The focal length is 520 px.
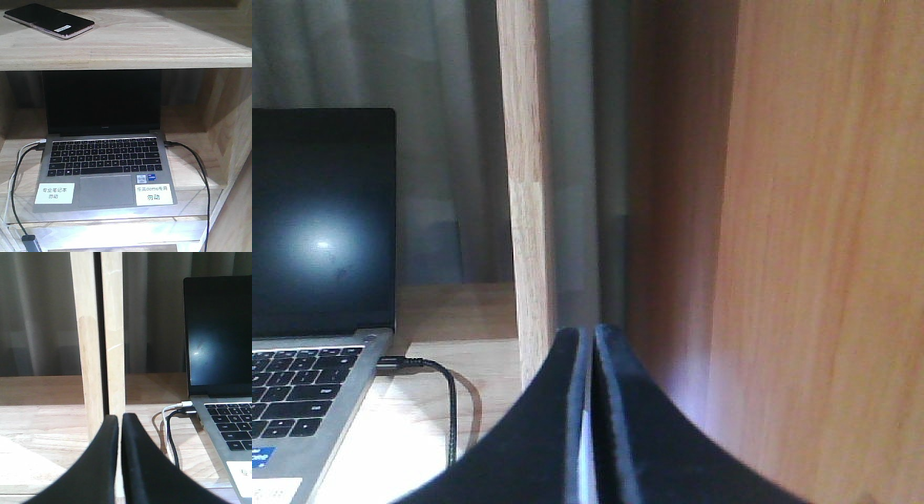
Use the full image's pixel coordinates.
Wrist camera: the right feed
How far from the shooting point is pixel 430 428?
39.3 cm

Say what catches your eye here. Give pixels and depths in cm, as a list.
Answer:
- brown wooden panel [819,253]: 27.8 cm

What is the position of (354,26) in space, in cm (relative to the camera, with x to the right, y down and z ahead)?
(-26.0, -23.7, 58.6)

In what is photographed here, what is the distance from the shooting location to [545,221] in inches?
11.25

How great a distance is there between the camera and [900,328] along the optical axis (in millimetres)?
225

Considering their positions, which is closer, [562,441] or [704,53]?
[562,441]

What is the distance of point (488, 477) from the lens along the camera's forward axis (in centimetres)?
6.2

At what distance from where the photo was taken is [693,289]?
46.2 cm

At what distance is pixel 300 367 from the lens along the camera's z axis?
1.432ft

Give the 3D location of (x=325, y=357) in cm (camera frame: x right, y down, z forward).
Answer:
(-22.4, 10.2, 45.0)

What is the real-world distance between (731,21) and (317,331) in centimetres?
44.4

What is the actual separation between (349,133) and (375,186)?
61mm

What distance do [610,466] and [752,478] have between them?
21mm

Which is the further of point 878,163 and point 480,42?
point 480,42

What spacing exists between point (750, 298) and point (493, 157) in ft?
1.24

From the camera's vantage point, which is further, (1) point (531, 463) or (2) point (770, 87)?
(2) point (770, 87)

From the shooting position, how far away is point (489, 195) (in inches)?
25.24

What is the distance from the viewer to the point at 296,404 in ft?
1.28
